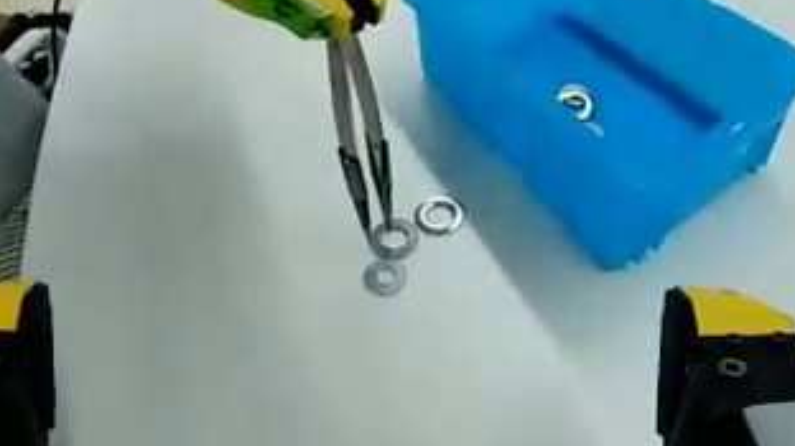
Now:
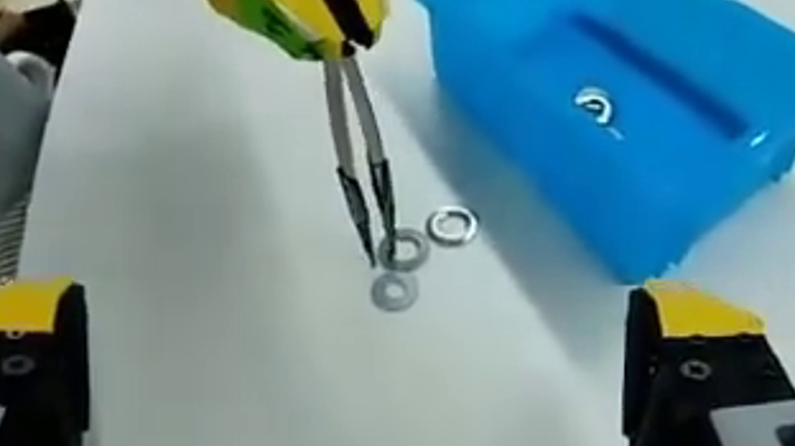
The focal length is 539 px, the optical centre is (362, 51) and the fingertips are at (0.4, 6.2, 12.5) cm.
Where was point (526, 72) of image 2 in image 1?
[511, 71]
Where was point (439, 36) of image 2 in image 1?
[426, 38]
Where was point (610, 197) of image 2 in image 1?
[590, 188]
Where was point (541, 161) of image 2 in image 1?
[524, 155]
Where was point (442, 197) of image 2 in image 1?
[429, 188]
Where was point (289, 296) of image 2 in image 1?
[282, 287]
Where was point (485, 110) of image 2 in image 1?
[471, 107]
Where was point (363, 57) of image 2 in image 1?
[367, 35]
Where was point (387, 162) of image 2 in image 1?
[386, 143]
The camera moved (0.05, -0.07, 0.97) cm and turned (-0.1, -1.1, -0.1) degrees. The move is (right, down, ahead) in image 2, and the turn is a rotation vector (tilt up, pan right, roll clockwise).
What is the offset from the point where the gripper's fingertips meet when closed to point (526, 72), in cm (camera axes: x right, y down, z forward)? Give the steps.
Match in image 1: (511, 71)
Lens distortion: small
Without the rotation = (511, 71) rotated by (0.1, 1.1, 0.1) degrees = (522, 70)
Shift in x = 522 − 526 = -4 px, too small to triangulate
Estimated depth ≈ 18.7 cm
Right of the camera ≈ 5.9 cm
Down from the camera ≈ 0.7 cm
From the fingertips = (right, down, depth) − fingertips = (5.9, 0.7, 18.7) − (0.4, 6.2, 12.5) = (5.5, -5.5, 6.2) cm
Between the fingers? no
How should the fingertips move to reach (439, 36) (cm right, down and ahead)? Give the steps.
Match in image 1: (426, 38)
Lens distortion: small
Without the rotation = (426, 38) rotated by (0.1, 1.1, 0.1) degrees = (437, 37)
Shift in x = 437 − 439 = -2 px, too small to triangulate
Estimated depth ≈ 24.9 cm
Right of the camera = (x − centre x) × depth ÷ focal length = (439 − 362) × 24.9 ÷ 539 = 3.6 cm
Down from the camera = (y − centre y) × depth ÷ focal length = (36 − 51) × 24.9 ÷ 539 = -0.7 cm
From the fingertips = (right, down, depth) − fingertips = (3.6, -0.7, 24.9) − (0.4, 6.2, 12.5) = (3.2, -6.9, 12.4) cm
Between the fingers? no
